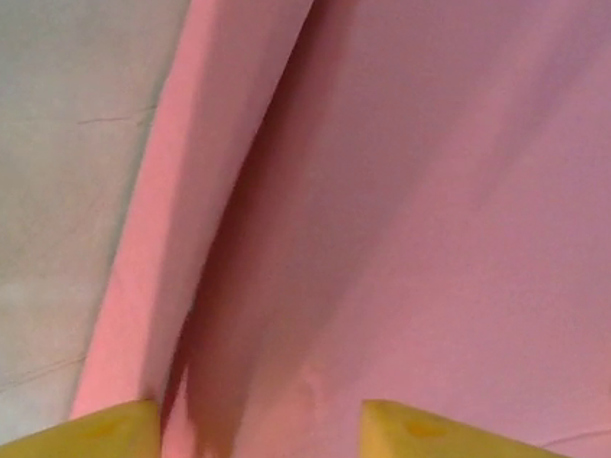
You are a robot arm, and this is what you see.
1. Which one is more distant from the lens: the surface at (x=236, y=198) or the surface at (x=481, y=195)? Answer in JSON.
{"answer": "surface at (x=481, y=195)"}
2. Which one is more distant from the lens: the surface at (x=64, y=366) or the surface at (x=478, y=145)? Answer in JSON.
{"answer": "surface at (x=478, y=145)"}
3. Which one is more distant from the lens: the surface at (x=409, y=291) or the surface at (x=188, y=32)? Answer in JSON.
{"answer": "surface at (x=409, y=291)"}
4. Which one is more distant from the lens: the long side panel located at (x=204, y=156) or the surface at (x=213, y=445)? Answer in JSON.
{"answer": "surface at (x=213, y=445)"}
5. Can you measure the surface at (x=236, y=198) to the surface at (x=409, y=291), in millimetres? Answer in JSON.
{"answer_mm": 64}
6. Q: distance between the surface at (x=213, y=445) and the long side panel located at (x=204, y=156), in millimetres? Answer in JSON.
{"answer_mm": 67}
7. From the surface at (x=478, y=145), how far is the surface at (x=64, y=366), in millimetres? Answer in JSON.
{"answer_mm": 110}
